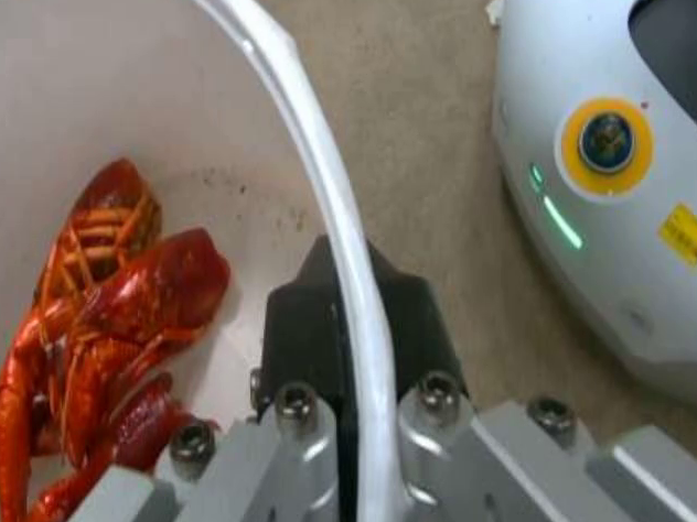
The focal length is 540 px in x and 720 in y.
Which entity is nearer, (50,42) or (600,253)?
(50,42)

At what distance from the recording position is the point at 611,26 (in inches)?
23.90

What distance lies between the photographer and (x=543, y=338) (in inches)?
31.02

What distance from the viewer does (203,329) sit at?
0.211m

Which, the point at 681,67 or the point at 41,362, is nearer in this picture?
the point at 41,362

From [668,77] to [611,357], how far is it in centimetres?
29.8

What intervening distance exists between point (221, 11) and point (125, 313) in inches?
3.66

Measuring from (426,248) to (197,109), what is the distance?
688mm

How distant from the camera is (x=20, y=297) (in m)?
0.235

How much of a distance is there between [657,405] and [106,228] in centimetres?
72.8

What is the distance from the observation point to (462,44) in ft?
3.063

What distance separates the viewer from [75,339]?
0.636 ft

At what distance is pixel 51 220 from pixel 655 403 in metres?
0.739

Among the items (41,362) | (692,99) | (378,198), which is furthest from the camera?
(378,198)

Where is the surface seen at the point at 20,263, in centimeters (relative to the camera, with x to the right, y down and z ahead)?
(-15.1, 0.1, 23.3)

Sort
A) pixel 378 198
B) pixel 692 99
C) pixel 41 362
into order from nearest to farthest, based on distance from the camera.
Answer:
pixel 41 362 → pixel 692 99 → pixel 378 198

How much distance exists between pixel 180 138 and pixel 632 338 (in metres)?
0.572

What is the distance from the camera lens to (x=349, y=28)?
3.315ft

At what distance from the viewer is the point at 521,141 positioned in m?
0.664

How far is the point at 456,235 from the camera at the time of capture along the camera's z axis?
857 mm

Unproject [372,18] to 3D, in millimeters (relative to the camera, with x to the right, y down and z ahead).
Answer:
(42, -342, 1001)

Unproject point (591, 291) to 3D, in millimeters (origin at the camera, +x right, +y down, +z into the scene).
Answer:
(273, 25, 639)

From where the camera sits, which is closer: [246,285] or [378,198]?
[246,285]
